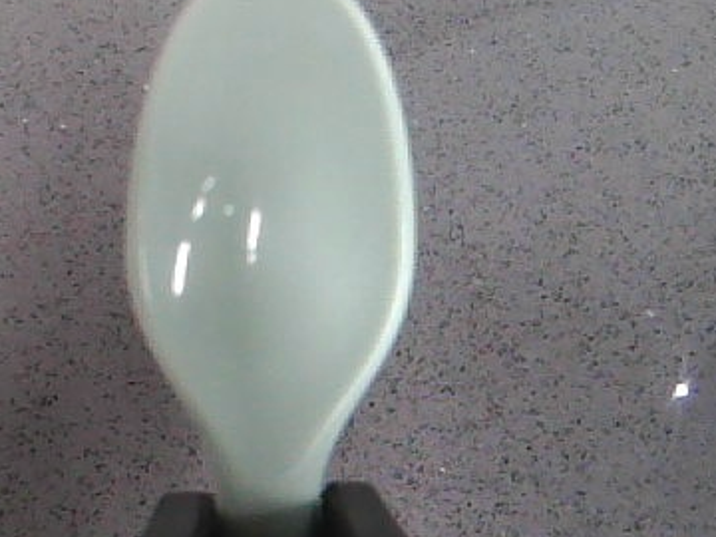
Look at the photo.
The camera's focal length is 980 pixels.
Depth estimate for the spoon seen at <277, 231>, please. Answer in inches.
4.5
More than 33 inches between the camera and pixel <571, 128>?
nope
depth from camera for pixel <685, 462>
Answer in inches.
14.7
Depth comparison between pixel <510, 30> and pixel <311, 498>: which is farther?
pixel <510, 30>
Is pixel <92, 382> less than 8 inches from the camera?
nope
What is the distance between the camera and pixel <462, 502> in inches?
14.0
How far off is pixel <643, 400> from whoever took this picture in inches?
15.1
